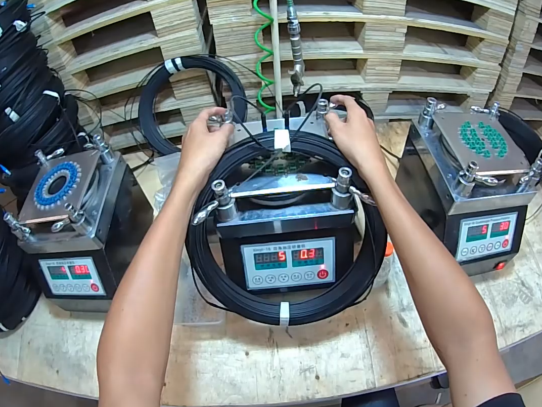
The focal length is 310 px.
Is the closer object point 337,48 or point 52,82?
point 52,82

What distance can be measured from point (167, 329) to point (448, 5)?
137.7cm

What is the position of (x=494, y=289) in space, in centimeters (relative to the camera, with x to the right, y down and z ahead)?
(51.9, 19.5, 56.3)

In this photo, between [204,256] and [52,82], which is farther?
[52,82]

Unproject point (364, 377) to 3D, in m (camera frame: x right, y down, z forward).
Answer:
(0.176, 0.329, 0.503)

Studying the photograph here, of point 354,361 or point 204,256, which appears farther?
point 354,361

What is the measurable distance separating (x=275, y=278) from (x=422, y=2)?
43.19 inches

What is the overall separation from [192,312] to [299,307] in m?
0.237

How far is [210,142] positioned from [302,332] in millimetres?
395

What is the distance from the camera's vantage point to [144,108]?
836mm

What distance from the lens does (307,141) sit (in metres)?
0.430

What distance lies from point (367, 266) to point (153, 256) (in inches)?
12.62

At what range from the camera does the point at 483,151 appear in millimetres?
456

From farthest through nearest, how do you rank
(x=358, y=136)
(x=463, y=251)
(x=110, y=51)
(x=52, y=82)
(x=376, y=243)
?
(x=110, y=51) → (x=52, y=82) → (x=463, y=251) → (x=376, y=243) → (x=358, y=136)

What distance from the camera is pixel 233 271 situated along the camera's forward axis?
0.515 meters

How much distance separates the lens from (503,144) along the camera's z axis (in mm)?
462

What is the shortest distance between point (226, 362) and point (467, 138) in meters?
0.622

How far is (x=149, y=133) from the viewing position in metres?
0.854

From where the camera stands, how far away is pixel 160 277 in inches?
12.63

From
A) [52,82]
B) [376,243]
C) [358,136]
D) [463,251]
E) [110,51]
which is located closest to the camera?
[358,136]

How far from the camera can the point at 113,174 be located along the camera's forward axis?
567mm

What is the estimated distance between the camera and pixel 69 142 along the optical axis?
73.2 cm

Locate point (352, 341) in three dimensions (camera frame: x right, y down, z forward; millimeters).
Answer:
(159, 268, 547)
